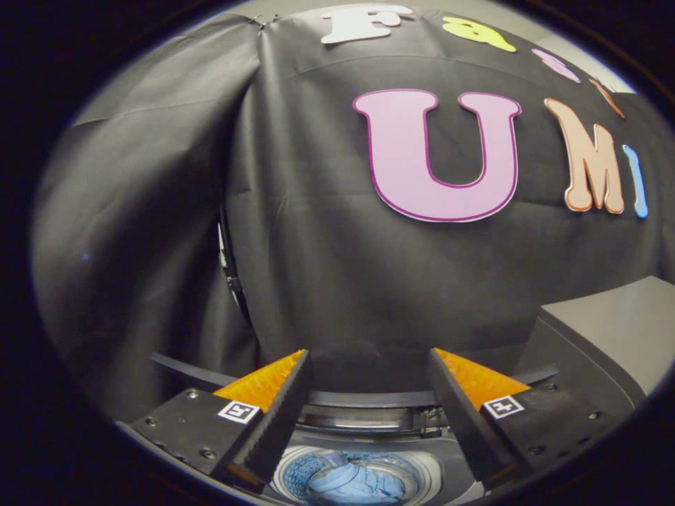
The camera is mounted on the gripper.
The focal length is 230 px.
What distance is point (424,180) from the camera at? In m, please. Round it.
0.33m

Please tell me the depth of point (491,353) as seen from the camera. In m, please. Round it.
0.34m

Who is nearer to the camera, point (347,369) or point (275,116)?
point (275,116)

